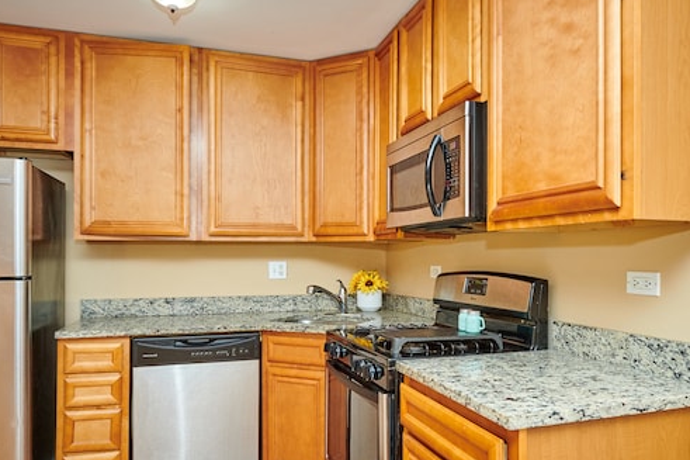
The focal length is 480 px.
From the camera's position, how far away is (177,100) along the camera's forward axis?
2482mm

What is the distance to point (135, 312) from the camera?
2693mm

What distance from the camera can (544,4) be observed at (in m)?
1.41

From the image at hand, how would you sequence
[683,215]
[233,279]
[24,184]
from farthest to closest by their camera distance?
[233,279] → [24,184] → [683,215]

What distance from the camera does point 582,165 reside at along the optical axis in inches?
49.5

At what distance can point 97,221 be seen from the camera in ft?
7.72

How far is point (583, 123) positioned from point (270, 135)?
173 centimetres

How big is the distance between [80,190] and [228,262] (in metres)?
0.90

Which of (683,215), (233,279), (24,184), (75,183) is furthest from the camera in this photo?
(233,279)

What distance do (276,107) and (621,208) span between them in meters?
1.91

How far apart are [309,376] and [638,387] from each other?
1.44m

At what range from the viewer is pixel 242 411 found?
234 centimetres

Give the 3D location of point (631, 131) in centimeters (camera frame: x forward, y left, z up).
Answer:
(117, -67, 23)

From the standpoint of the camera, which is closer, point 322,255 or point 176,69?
point 176,69

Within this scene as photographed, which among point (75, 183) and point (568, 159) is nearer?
point (568, 159)

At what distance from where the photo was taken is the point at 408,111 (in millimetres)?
2185

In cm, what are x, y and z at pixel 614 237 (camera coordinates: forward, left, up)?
(158, -86, -2)

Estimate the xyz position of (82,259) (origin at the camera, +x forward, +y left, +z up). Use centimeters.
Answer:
(264, 146, -17)

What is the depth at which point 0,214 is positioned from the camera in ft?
6.21

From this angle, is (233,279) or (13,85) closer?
(13,85)

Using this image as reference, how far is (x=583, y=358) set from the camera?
5.32ft

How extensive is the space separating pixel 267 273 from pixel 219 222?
1.81ft

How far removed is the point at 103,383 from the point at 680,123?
2.34m
